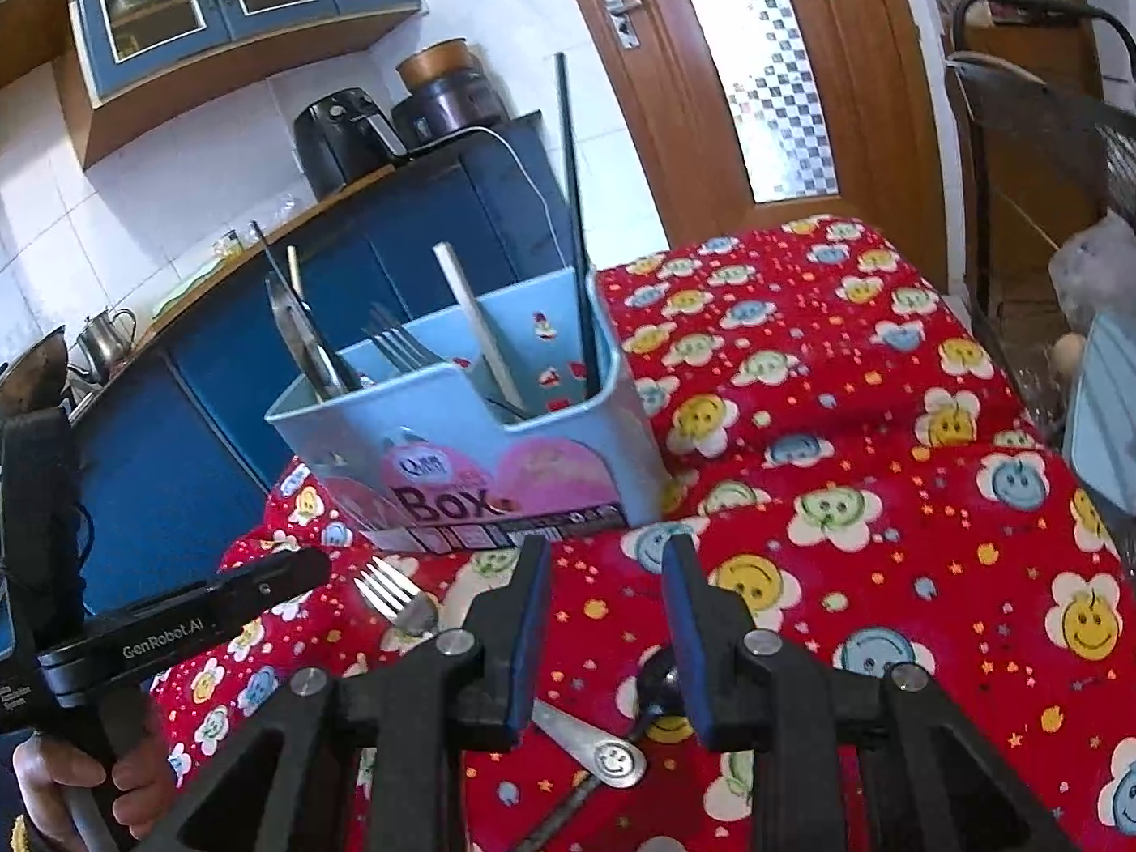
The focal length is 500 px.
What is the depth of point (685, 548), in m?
0.111
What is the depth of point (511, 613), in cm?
8.9
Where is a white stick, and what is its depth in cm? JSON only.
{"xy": [442, 250], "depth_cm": 22.1}
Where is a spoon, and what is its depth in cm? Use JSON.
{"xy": [659, 678], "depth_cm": 16.1}
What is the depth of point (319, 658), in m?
0.224
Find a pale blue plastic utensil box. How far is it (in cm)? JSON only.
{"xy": [411, 455], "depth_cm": 21.5}
